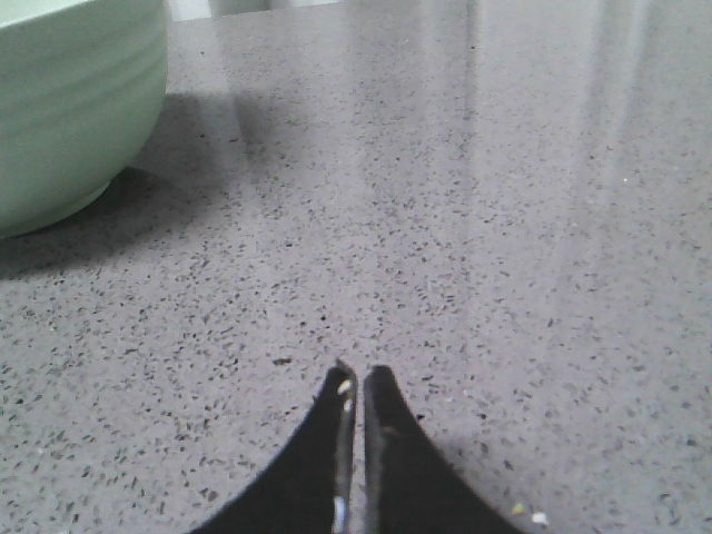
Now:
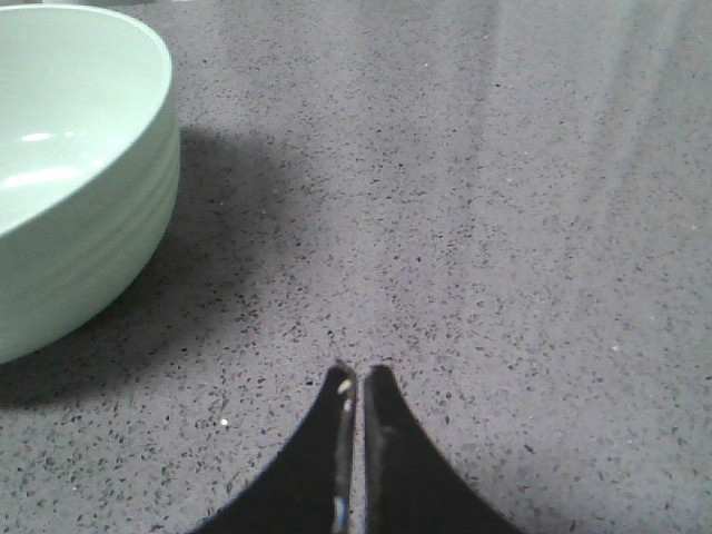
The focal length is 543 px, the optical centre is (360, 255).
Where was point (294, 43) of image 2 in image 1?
[285, 37]
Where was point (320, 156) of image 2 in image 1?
[307, 102]
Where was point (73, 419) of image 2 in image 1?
[56, 283]
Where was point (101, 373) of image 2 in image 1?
[86, 250]
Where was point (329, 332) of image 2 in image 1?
[310, 210]
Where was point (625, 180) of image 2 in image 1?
[595, 96]
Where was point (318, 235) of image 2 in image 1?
[302, 150]
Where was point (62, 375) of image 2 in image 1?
[48, 254]
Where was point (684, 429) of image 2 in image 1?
[661, 251]
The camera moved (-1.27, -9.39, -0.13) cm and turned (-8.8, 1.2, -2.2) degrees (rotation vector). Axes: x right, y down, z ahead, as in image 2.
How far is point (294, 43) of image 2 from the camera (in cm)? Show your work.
Match in image 1: (285, 37)
Lens distortion: small
With the camera's turn undone = (285, 37) rotated by (8.8, -1.2, 2.2) degrees = (278, -71)
Parallax in y = -71 − 43 = -114 px
Pixels from centre = -71 − 255 = -326 px
Depth = (focal length × move down − pixels from centre × move ahead) ÷ parallax = (543 × (-9.39) − (-326) × (-0.13)) ÷ (-114) = (-5098.77 − 42.38) ÷ (-114) = -5141.15 ÷ (-114) = 45.1 cm
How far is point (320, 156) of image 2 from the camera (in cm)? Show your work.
Match in image 1: (307, 102)
Lens distortion: small
With the camera's turn undone = (307, 102) rotated by (8.8, -1.2, 2.2) degrees = (300, 4)
Parallax in y = 4 − 156 = -152 px
Pixels from centre = 4 − 255 = -251 px
Depth = (focal length × move down − pixels from centre × move ahead) ÷ parallax = (543 × (-9.39) − (-251) × (-0.13)) ÷ (-152) = (-5098.77 − 32.63) ÷ (-152) = -5131.4 ÷ (-152) = 33.8 cm
